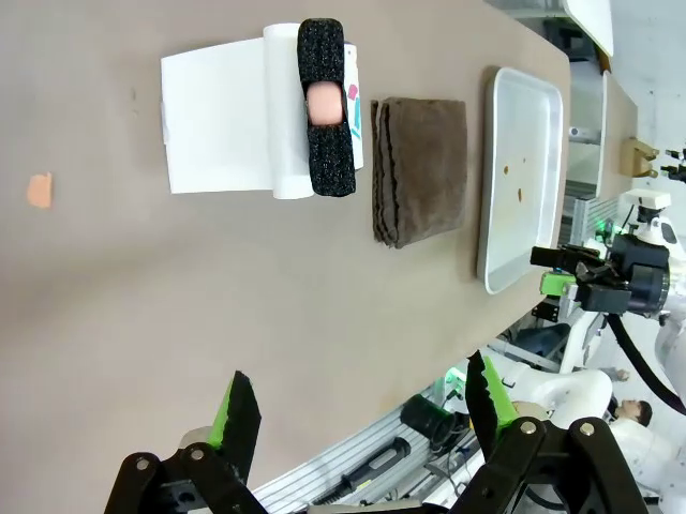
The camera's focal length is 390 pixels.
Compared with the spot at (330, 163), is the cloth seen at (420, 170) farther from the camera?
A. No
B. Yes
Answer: B
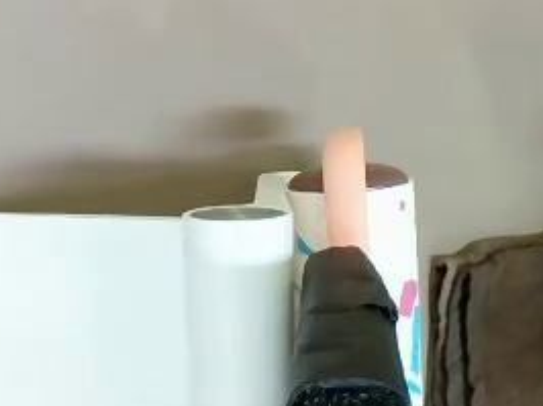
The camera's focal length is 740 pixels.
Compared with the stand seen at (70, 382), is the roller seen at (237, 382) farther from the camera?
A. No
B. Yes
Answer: A
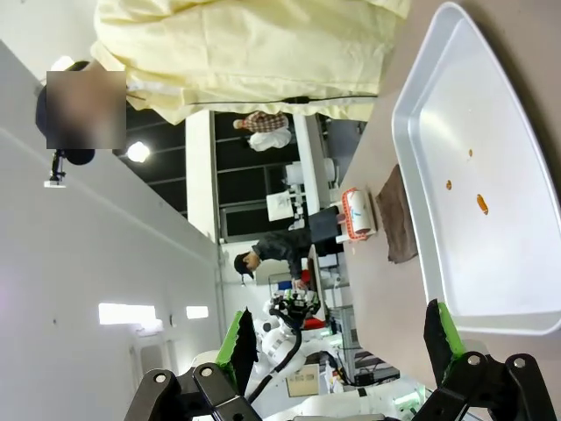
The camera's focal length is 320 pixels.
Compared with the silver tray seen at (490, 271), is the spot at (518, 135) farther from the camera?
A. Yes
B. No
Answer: B
